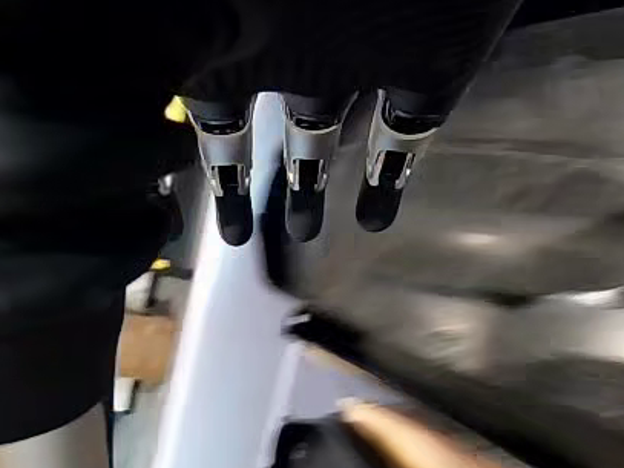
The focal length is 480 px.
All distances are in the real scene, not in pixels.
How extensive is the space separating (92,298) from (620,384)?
0.575 ft

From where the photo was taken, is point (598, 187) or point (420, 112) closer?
point (420, 112)

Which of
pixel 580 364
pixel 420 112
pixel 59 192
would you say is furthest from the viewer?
pixel 580 364

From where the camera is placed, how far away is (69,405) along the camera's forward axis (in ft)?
0.254

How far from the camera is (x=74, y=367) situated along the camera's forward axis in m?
0.074

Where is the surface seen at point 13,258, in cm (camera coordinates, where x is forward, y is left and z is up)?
(6.0, 3.8, -0.3)

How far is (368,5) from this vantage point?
0.069 meters

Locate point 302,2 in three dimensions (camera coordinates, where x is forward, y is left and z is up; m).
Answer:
(0.066, 0.001, 0.029)

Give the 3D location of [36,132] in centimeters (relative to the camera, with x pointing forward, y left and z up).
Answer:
(5.5, 3.1, 1.1)

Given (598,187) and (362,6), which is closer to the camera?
(362,6)

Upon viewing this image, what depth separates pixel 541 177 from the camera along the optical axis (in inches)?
8.11

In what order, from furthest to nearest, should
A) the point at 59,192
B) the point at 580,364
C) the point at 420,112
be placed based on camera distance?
the point at 580,364 → the point at 420,112 → the point at 59,192

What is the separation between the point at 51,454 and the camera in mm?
80

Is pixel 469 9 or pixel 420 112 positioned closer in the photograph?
pixel 469 9

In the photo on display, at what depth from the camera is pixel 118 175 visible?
0.064m

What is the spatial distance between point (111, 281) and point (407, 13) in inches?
2.18

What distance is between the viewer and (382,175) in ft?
0.496

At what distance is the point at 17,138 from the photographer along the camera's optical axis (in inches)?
2.13

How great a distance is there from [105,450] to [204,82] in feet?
0.238

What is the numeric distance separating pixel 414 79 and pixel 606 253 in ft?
0.429

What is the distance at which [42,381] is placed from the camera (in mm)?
72

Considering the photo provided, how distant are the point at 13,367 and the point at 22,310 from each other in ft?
0.042

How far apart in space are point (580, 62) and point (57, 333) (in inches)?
8.13
